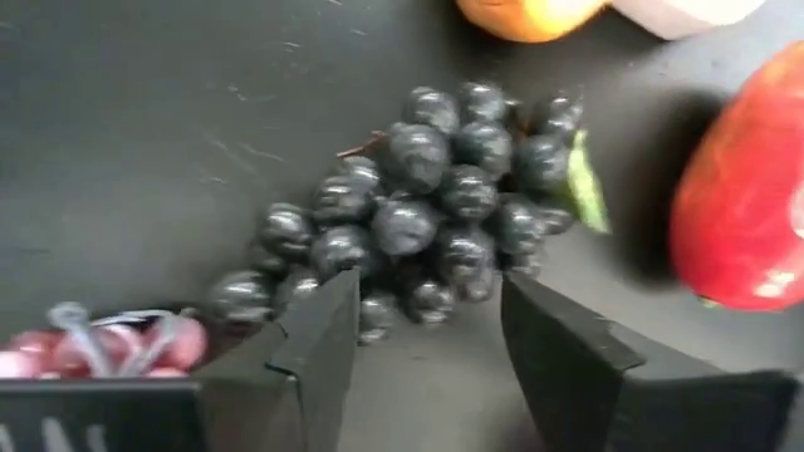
If this photo were flipped upside down, would the red fruit at (738, 205) appear above the orange at (525, 20)? Format: JSON
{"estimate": "yes"}

Viewed from the camera, which direction does the red fruit at (738, 205) move if it trades places with the orange at (525, 20): left or right? Format: JSON
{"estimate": "left"}

Of the two upright gridlines in a rule-of-thirds overlay, which one, left or right, is more distant from the red fruit at (738, 205)? Format: JSON
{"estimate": "left"}

If you covered the left half of this photo with your hand, would most of the orange at (525, 20) still be visible? Format: JSON
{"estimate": "yes"}

